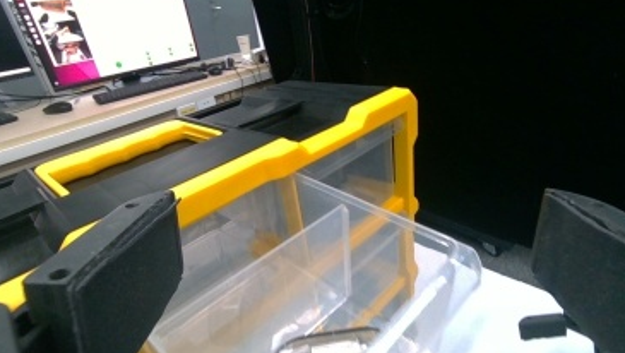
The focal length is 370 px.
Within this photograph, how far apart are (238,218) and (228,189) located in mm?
57

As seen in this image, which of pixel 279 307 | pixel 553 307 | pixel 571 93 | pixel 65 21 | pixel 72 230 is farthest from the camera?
pixel 65 21

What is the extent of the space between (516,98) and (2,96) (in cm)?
184.2

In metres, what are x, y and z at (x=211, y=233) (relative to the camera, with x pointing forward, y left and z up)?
(0.243, 0.066, -0.038)

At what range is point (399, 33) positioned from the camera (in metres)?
1.27

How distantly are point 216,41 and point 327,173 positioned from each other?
14.121ft

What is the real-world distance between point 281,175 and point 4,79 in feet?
5.30

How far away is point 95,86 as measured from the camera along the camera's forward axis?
1597mm

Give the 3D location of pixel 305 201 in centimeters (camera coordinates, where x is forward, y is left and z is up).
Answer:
(23.8, 0.4, -1.6)

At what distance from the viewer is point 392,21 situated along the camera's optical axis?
1268 millimetres

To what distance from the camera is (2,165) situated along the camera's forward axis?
108.8 cm

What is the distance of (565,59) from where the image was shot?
3.274ft

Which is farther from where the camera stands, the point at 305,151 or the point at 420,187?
the point at 420,187

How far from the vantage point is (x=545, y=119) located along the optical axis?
1.11 meters

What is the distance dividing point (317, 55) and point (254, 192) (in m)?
1.29

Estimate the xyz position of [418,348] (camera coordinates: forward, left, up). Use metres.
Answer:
(0.138, -0.040, -0.065)

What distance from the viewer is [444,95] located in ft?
4.20

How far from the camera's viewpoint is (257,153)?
0.719ft

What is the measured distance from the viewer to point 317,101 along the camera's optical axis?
0.999 feet

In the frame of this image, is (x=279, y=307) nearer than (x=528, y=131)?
Yes

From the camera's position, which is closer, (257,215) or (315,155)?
(315,155)

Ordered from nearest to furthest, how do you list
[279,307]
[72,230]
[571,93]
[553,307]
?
[72,230] → [279,307] → [553,307] → [571,93]

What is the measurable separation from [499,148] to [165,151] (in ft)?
4.00
